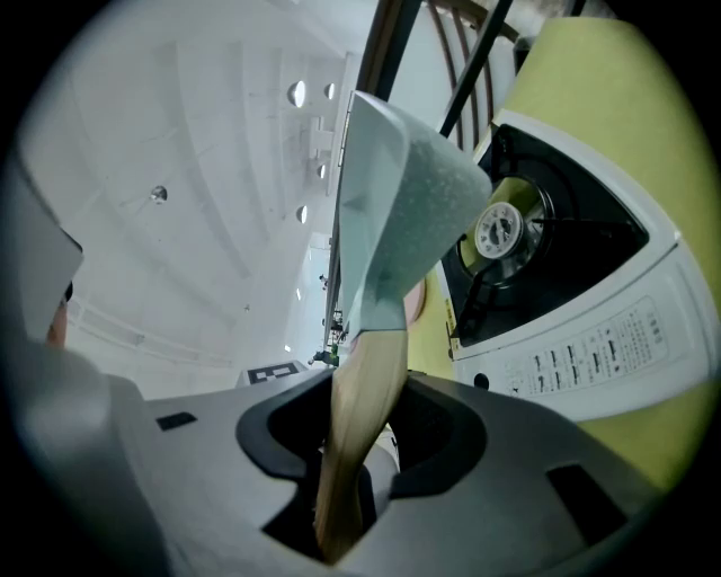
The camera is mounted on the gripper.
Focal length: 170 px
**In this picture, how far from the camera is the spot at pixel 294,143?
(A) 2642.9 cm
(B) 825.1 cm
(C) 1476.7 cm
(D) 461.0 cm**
(D) 461.0 cm

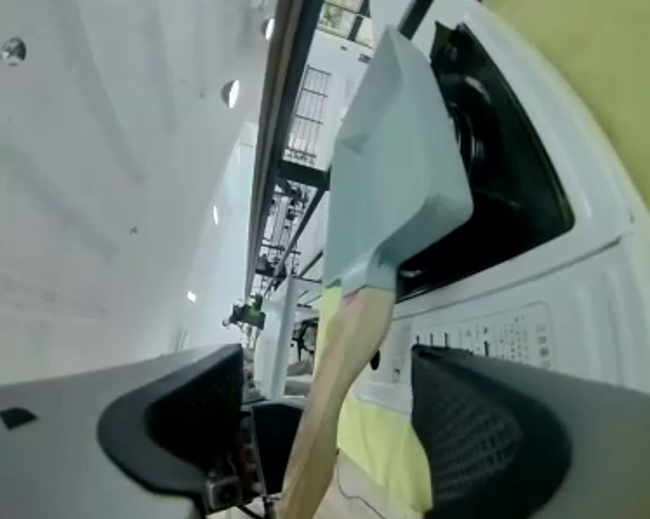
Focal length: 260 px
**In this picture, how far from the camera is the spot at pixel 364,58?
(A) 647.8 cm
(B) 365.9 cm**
(A) 647.8 cm

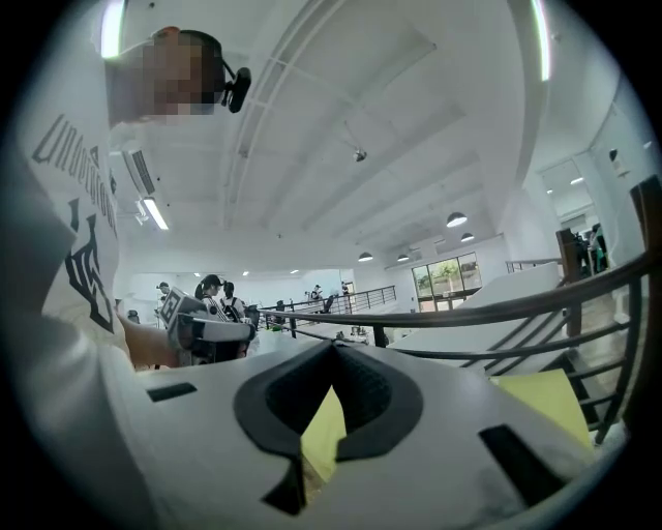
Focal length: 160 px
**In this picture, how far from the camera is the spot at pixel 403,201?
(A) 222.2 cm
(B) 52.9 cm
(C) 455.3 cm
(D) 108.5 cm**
(C) 455.3 cm

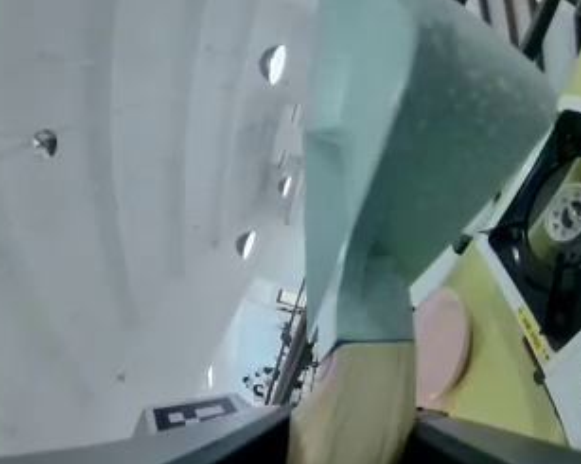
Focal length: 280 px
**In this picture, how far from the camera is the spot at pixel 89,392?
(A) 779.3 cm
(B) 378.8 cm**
(B) 378.8 cm

